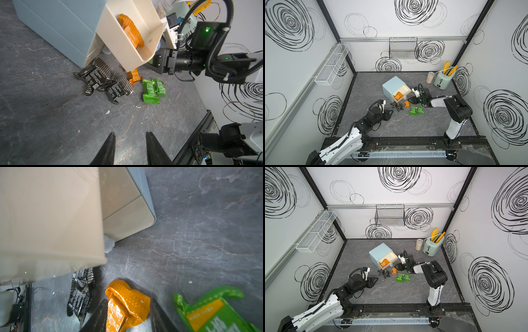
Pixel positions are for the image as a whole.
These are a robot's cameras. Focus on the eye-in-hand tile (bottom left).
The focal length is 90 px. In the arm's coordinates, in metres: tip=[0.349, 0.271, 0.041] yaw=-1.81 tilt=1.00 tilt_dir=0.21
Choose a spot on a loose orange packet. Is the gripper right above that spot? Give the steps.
Loose orange packet: pixel (126, 307)
Where the gripper would land: (137, 300)
Offset right in the picture ≈ -0.014 m
Offset up in the picture ≈ -0.007 m
Picture right, in the arm's axes = (cos(yaw), sin(yaw)) = (cos(-1.81), sin(-1.81)) = (-0.237, -0.972)
Picture up, in the arm's axes = (-sin(yaw), cos(yaw)) = (0.972, -0.237)
Move = offset right × picture right + offset up × picture up = -0.014 × (-0.237, -0.972) + (-0.007) × (0.972, -0.237) = (-0.003, 0.015) m
Target = tip + move = (0.349, 0.271) + (-0.003, 0.015) = (0.346, 0.286) m
Length of the move = √((-0.003)² + 0.015²) = 0.015 m
Lined up (within 0.02 m)? 0.015 < 0.02, so yes
